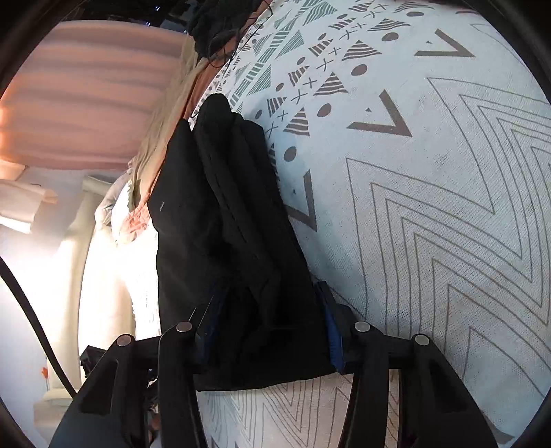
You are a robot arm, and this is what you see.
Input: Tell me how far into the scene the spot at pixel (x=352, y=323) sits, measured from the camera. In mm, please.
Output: 83 mm
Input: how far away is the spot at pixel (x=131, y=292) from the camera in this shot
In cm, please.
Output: 96.8 cm
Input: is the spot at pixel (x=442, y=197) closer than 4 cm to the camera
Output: No
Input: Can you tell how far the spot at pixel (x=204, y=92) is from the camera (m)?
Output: 0.639 m
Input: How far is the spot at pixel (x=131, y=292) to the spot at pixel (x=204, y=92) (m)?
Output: 1.029 m
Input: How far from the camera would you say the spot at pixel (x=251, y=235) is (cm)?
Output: 13.2 cm
